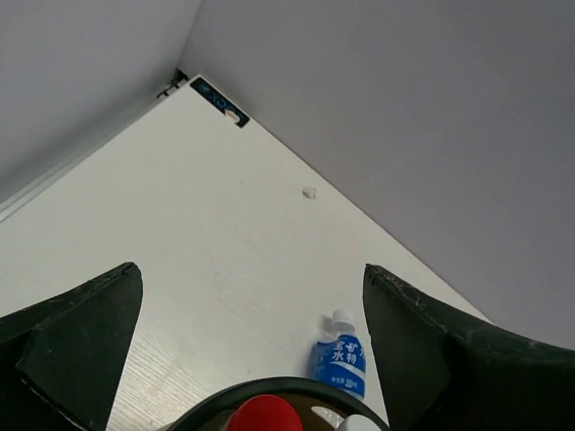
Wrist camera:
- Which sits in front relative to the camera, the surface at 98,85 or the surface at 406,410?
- The surface at 406,410, by the look of it.
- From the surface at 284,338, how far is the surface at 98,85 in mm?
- 400 mm
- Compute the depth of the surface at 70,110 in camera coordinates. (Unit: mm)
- Its depth is about 467 mm.
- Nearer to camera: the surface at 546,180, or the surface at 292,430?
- Should be the surface at 292,430.
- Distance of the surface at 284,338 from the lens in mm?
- It's 519 mm away.
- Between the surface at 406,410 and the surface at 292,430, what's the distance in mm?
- Straight line: 85 mm.
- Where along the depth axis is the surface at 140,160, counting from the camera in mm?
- It's roughly 534 mm from the lens.
